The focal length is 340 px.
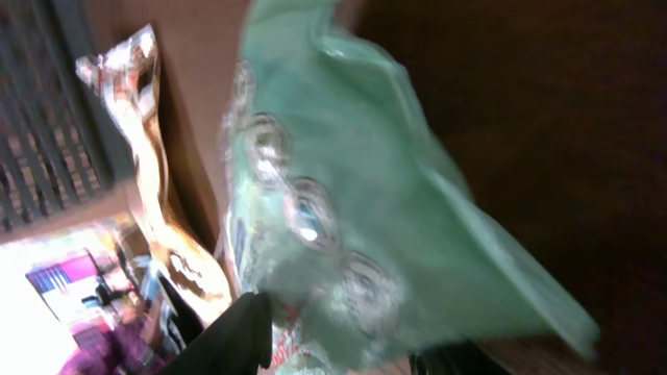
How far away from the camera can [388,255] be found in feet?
0.26

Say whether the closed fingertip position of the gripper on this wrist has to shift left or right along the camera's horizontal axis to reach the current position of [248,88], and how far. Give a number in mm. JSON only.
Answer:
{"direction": "left", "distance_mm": 25}

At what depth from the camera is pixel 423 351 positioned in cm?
7.2

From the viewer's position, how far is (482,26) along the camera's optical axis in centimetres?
6.0

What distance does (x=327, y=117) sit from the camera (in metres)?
0.09

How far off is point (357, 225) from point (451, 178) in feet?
0.08

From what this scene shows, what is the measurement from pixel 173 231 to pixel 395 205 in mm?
216

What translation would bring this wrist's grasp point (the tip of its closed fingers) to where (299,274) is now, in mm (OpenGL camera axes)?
(-9, 10, -1)

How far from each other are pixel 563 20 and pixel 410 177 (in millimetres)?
39

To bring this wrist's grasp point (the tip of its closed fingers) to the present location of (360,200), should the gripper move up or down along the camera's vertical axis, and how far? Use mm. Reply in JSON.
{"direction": "up", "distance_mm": 31}

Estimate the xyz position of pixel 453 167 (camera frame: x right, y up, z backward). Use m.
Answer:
(0.027, 0.004, -0.074)

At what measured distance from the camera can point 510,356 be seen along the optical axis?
0.08 m

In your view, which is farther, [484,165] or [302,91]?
[302,91]

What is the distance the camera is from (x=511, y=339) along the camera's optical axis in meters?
0.07

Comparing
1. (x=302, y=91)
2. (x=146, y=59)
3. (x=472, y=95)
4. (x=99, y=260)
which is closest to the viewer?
(x=472, y=95)

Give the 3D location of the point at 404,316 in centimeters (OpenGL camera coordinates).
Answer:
(1.8, -3.1, -8.0)

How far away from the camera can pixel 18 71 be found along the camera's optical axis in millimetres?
409

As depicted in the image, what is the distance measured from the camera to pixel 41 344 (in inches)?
89.71

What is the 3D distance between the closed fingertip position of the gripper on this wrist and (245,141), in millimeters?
56

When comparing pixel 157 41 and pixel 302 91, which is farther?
pixel 157 41

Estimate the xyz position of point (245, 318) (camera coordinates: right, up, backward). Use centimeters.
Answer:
(-2.0, -3.0, -7.7)

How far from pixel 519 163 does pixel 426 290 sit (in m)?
0.03

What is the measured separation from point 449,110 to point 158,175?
0.713 ft

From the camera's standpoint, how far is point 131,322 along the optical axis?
1743mm

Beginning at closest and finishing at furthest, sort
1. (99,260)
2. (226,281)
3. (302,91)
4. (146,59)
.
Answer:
(302,91) < (146,59) < (226,281) < (99,260)

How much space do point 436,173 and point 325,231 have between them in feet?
0.10

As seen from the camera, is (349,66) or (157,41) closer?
(349,66)
